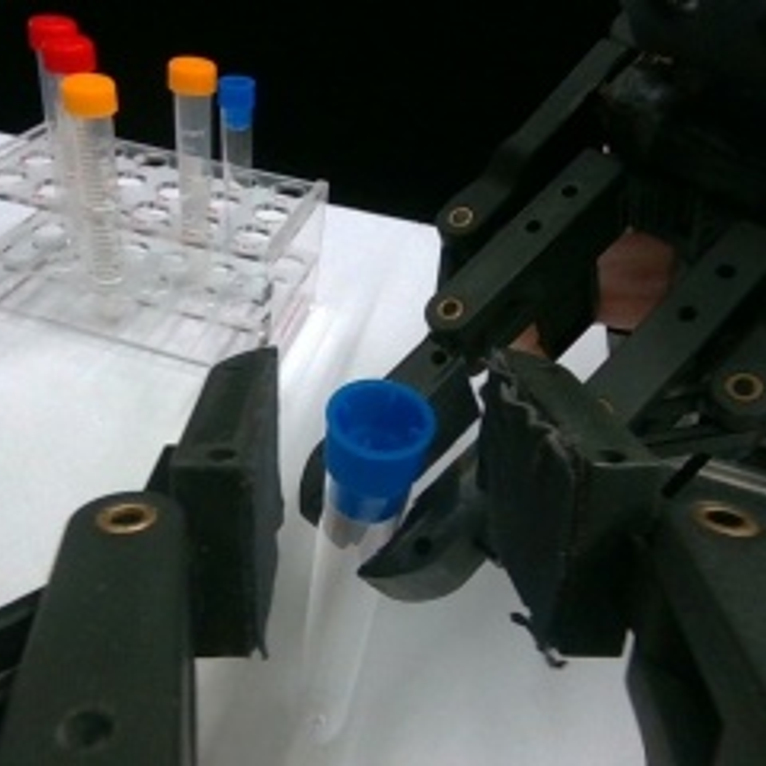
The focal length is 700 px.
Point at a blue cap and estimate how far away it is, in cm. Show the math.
Pixel: (381, 419)
Edge pixels: (381, 381), (381, 518)
Size in the image = 518 - 381 = 137 px
Real size ~ 2.2 cm
Distance from the camera = focal length * real size / size in the image = 700 * 2.2 / 137 = 11.2 cm
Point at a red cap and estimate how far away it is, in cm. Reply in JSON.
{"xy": [68, 52], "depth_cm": 29.1}
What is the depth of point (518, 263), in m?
0.138
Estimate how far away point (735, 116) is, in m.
0.129
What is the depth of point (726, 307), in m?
0.115
